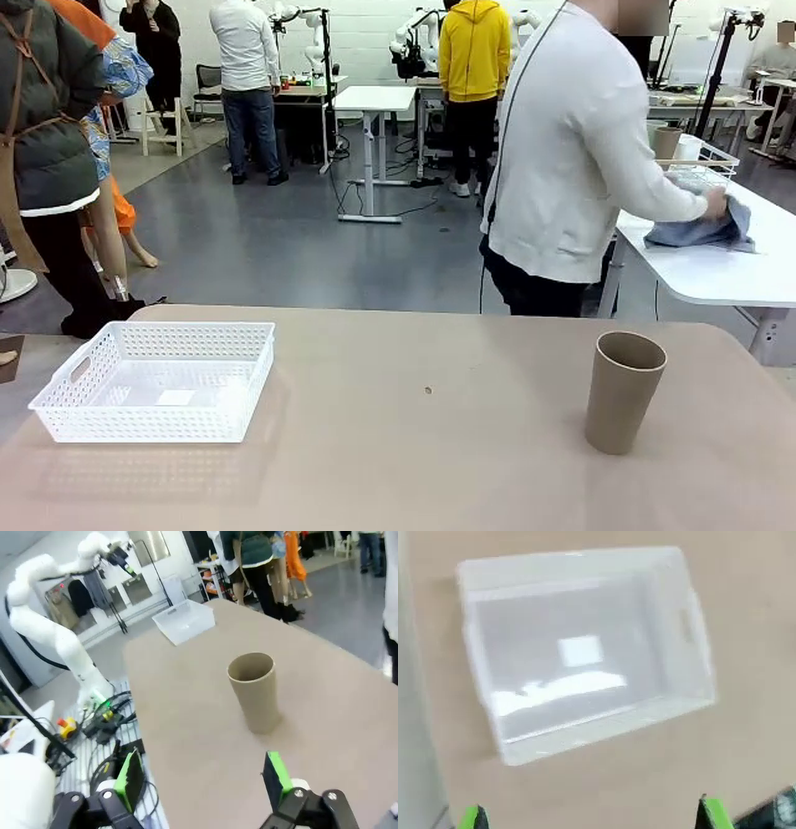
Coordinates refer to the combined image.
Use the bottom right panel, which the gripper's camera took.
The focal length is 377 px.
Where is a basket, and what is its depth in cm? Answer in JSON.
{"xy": [593, 716], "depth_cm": 48.2}
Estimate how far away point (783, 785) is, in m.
0.626
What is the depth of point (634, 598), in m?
0.514
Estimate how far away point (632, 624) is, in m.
0.510
